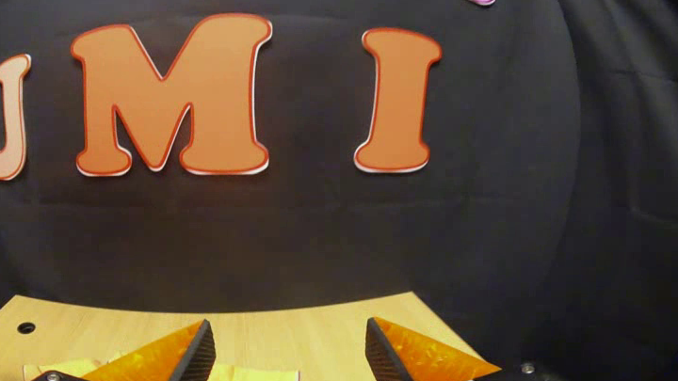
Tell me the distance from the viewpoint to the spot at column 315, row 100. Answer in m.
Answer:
0.495
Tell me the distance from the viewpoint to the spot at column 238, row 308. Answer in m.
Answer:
0.615
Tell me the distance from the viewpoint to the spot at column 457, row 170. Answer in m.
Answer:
0.633
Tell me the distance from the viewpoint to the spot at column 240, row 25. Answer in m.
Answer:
0.415
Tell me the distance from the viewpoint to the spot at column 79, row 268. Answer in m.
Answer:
0.466
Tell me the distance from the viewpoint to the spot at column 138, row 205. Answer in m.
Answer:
0.467
